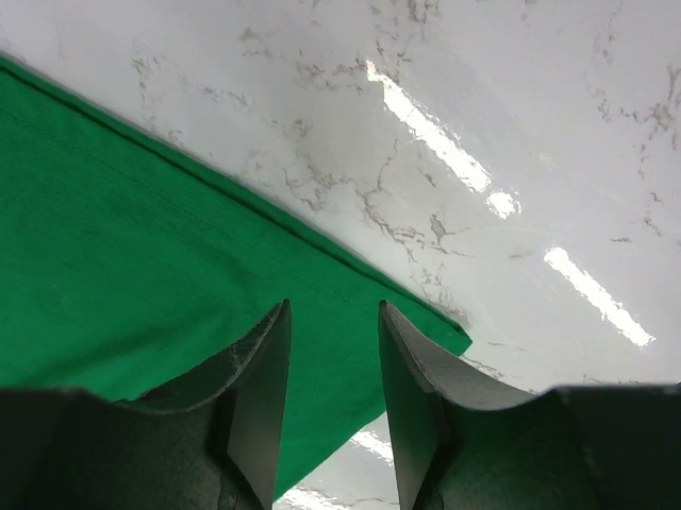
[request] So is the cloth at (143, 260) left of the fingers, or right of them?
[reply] left
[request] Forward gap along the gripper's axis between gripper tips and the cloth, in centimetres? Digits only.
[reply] 3.3
